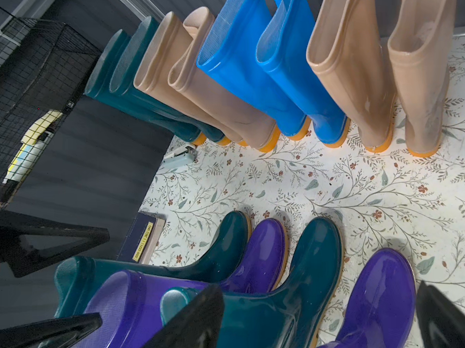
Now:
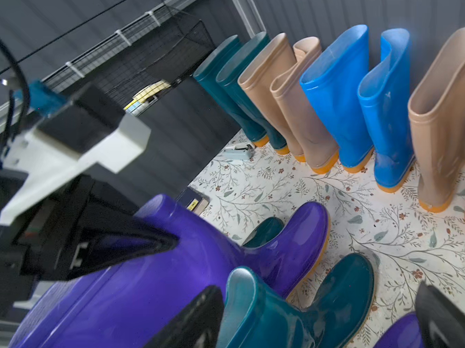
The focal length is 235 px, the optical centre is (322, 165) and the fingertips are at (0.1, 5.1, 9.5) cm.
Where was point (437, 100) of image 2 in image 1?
[333, 42]
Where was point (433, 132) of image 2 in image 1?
[342, 77]
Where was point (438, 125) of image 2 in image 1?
[345, 68]
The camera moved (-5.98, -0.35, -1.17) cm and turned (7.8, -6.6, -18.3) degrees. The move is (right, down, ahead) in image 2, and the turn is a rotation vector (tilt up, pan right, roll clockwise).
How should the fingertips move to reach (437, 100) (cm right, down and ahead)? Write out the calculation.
Same point in image 1: (333, 42)
Lens distortion: small
With the camera's turn undone = (333, 42) rotated by (-7.8, 6.6, 18.3) degrees = (391, 91)
Disparity in x = 391 − 437 = -46 px
Pixels from centre = 391 − 322 = 69 px
Depth = (focal length × move right − pixels from centre × move ahead) / disparity = (235 × (-5.98) − 69 × (-1.17)) / (-46) = (-1405.3 − (-80.73)) / (-46) = -1324.57 / (-46) = 28.8 cm
Right of the camera ≈ 14.2 cm
Down from the camera ≈ -7.5 cm
From the fingertips = (right, down, depth) − fingertips = (14.2, -7.5, 28.8) − (0.1, 5.1, 9.5) = (14.1, -12.6, 19.3) cm
Between the fingers? no
